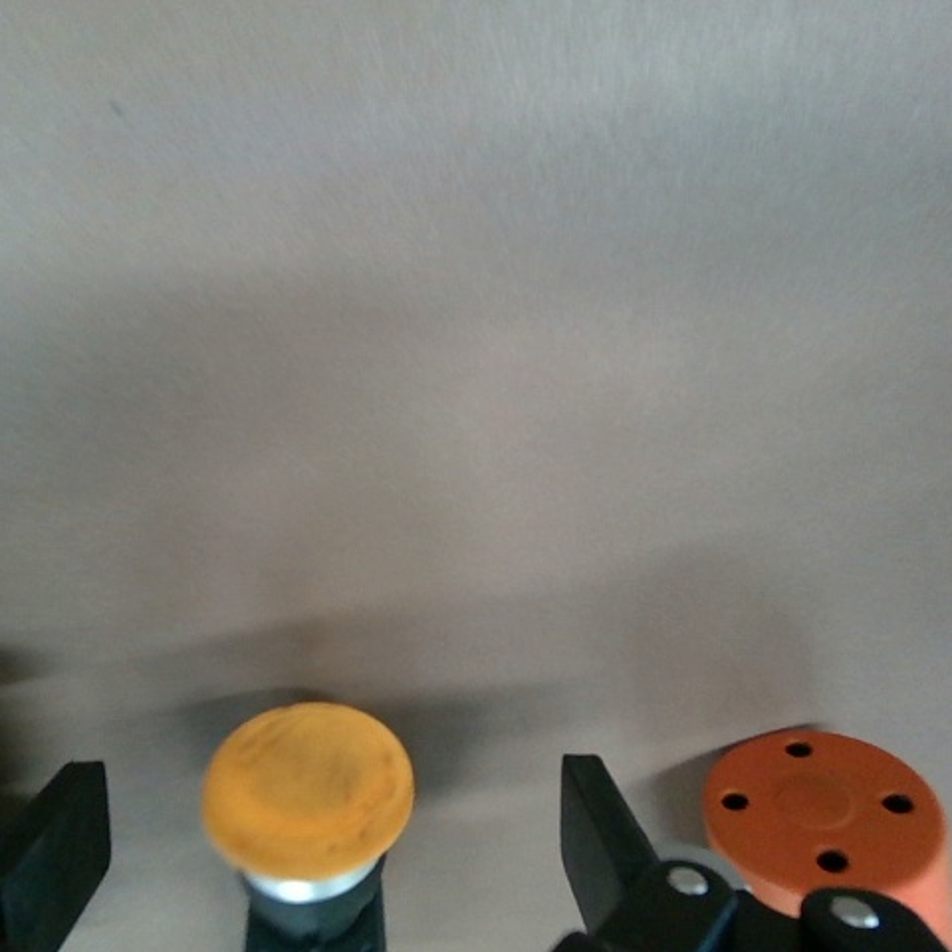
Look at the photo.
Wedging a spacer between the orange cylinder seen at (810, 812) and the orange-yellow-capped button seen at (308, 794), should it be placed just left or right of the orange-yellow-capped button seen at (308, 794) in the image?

right

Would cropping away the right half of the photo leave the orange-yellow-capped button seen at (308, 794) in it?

yes

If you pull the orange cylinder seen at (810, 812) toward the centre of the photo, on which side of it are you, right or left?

left

